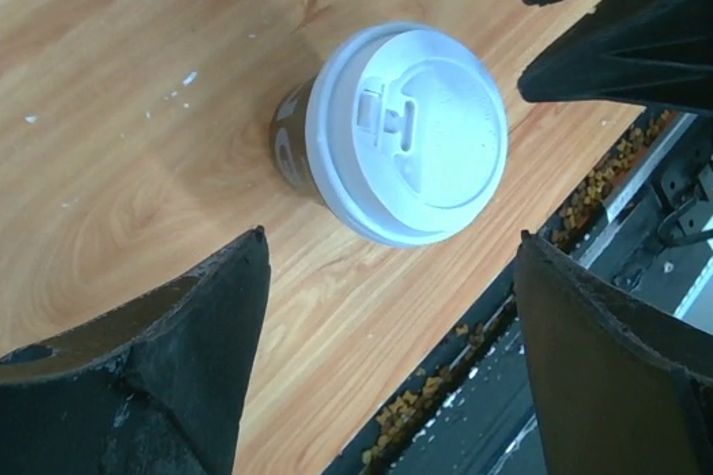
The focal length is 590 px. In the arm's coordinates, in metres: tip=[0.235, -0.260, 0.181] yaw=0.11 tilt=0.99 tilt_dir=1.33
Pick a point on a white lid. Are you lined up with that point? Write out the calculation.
White lid: at (404, 113)
Where the gripper would land if it went straight down: (234, 208)
Offset right in the picture ≈ 0.040 m
Offset up in the picture ≈ 0.042 m
Picture right, in the arm's axes = (cos(yaw), sin(yaw)) = (cos(0.11), sin(0.11)) = (0.994, 0.110)
Picture up, in the arm's axes = (-sin(yaw), cos(yaw)) = (-0.110, 0.994)
Move = offset right * picture right + offset up * picture up = 0.040 * (0.994, 0.110) + 0.042 * (-0.110, 0.994) = (0.035, 0.046) m
Goal = tip + move = (0.235, -0.260) + (0.035, 0.046) = (0.270, -0.214) m
Distance to move = sqrt(0.035^2 + 0.046^2) = 0.058 m
Lined up (within 0.02 m)? 0.058 >= 0.02, so no
